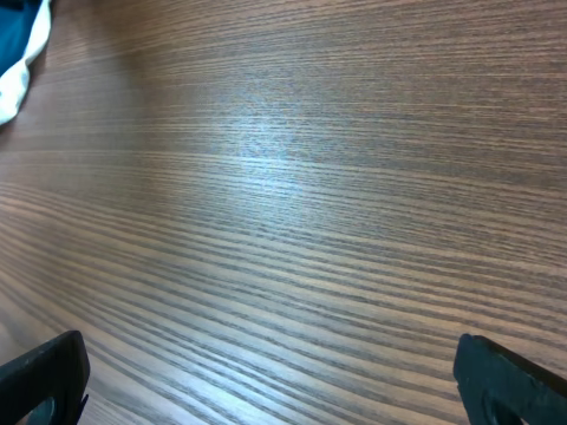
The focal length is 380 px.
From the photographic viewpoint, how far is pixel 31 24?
37.6cm

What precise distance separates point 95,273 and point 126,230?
0.167ft

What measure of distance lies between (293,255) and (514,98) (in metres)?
0.127

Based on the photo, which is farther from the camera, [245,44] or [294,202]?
[245,44]

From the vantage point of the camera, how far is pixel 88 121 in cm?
32.5

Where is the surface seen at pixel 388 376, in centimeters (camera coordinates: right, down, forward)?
(4.9, 7.7, 18.0)

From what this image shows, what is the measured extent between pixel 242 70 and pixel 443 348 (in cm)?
19.2

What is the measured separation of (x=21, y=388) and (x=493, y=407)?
0.311 ft

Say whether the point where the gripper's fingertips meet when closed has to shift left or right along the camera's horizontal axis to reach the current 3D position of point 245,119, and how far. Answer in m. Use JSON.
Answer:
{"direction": "left", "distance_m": 0.023}

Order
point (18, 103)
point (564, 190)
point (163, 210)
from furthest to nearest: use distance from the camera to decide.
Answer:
point (18, 103) > point (163, 210) > point (564, 190)

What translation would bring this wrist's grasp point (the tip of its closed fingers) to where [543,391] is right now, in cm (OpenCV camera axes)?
(4.6, -0.3, -2.8)

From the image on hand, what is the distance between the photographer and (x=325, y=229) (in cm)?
20.2

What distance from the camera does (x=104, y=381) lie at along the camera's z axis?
0.287 metres

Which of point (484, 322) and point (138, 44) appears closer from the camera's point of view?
point (484, 322)

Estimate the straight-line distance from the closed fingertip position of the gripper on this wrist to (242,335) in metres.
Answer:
0.137

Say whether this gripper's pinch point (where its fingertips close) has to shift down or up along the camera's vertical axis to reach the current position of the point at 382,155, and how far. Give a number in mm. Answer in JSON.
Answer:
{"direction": "up", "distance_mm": 63}

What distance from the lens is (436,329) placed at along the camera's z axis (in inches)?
6.72

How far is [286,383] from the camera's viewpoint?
0.207m

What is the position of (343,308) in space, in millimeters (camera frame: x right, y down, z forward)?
(30, 49, 194)

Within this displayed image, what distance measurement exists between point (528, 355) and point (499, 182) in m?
0.071

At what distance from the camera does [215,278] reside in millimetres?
238

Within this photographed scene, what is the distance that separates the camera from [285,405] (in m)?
0.206

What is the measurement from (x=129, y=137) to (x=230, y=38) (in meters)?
0.112

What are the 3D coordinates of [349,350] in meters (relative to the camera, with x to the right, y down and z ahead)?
(0.033, 0.068, 0.191)

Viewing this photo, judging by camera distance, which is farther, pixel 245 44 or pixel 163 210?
pixel 163 210

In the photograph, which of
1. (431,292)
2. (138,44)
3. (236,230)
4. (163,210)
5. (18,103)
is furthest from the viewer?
(18,103)

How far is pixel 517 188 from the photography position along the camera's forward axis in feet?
0.520
